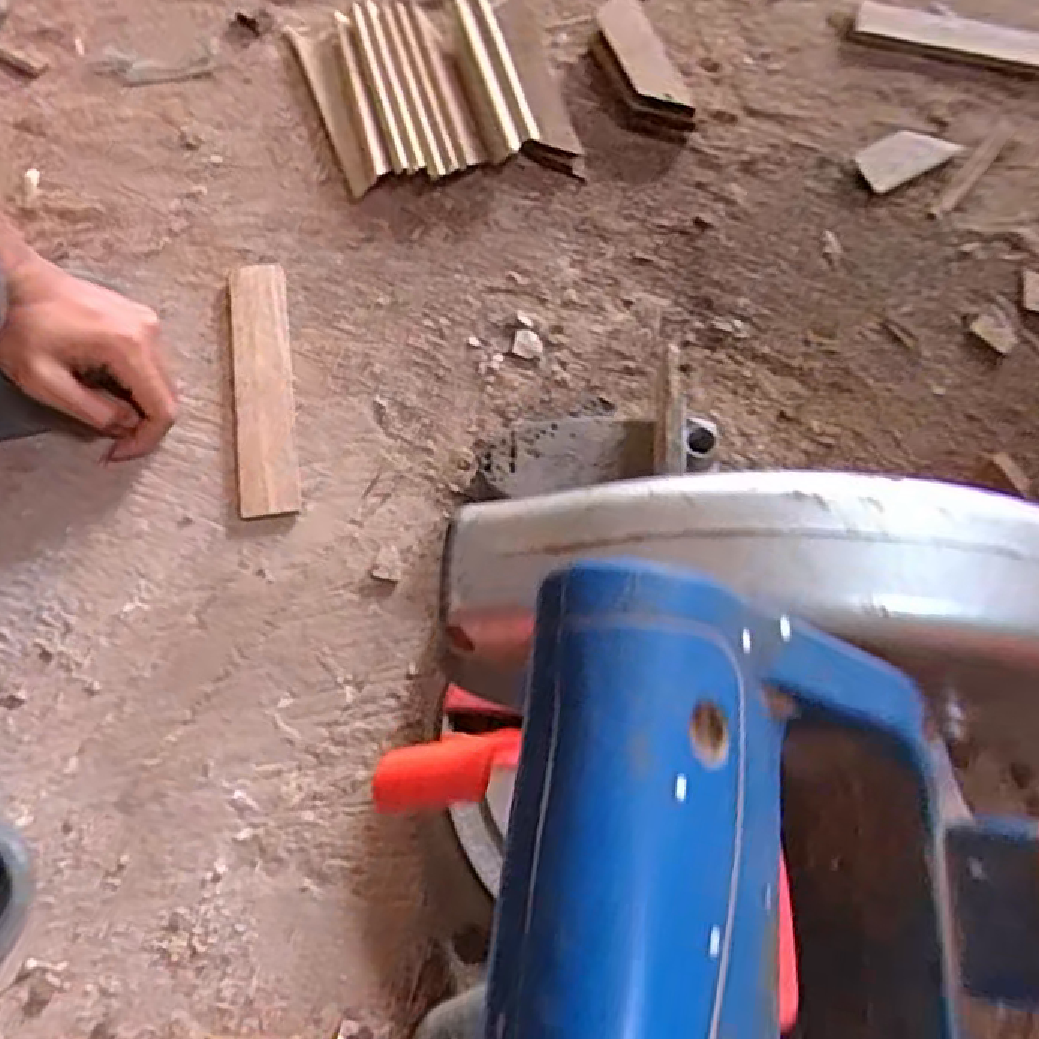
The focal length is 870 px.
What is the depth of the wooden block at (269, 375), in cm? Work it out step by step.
Opposite edges: (253, 265), (271, 517)
Actual size ≈ 16.4 cm
Size in pixels = sqrt((271 - 253)^2 + (517 - 265)^2) = 253 px
Depth = focal length * actual size / size in pixels = 870 * 16.4 / 253 = 56.4 cm
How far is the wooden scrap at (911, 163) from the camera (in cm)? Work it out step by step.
Opposite edges: (869, 189), (958, 144)
Actual size ≈ 7.7 cm
Size in pixels = sqrt((958 - 869)^2 + (189 - 144)^2) = 100 px
Depth = focal length * actual size / size in pixels = 870 * 7.7 / 100 = 67.0 cm
